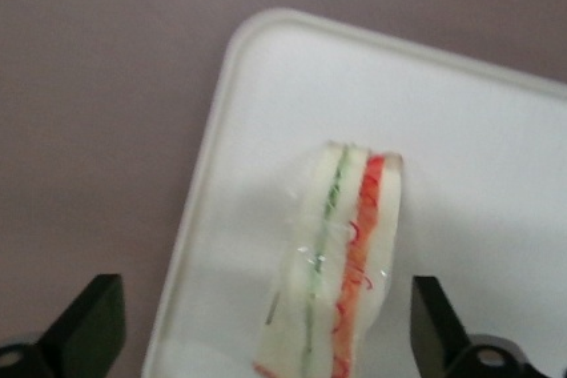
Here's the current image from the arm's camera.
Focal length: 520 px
- In the wrist camera image, what side-to-side and up-down translation aligns the tool tip with the sandwich at pixel column 333, row 293? [inches] Reply in plain English.
- Pointing the fingers straight at the sandwich at pixel column 333, row 293 calls for a shift of 0.9 inches right and 1.8 inches down.
- What's the distance from the claw tips to the tray at pixel column 546, row 180? [inches] Reply in plain English.
- The Euclidean distance from the gripper fingertips to the tray at pixel column 546, row 180 is 8.6 inches.
- How far forward, along the gripper's axis, is the sandwich at pixel column 333, row 293 from the tips of the jaws? [inches] Reply in plain English.
- Looking down the gripper's axis, the fingertips are behind the sandwich at pixel column 333, row 293 by 3.1 inches.
